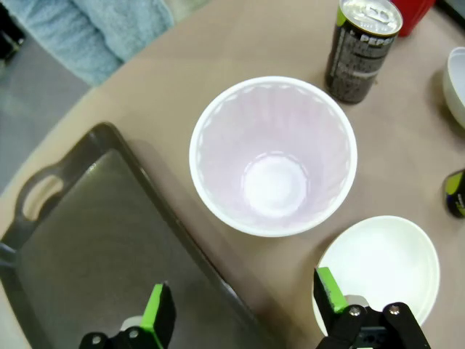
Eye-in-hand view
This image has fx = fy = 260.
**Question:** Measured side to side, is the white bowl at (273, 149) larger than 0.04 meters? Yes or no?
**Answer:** yes

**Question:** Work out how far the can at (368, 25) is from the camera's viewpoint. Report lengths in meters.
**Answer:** 0.14 meters

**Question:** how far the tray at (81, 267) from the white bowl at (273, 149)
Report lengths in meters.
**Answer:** 0.25 meters

